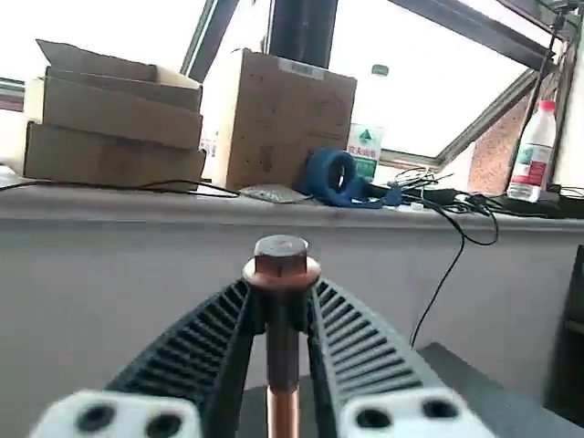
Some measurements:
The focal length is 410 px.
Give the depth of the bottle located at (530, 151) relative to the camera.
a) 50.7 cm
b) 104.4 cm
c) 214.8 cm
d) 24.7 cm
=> b
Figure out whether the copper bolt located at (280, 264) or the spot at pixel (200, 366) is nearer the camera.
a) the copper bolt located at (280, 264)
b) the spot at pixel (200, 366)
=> b
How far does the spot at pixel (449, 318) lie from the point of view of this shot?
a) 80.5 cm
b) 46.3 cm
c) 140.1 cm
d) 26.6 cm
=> a
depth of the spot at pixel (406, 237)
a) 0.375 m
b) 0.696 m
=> b
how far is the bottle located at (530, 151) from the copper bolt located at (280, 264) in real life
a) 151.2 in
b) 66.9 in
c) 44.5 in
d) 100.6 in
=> c
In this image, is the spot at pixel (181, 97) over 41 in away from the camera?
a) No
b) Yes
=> a
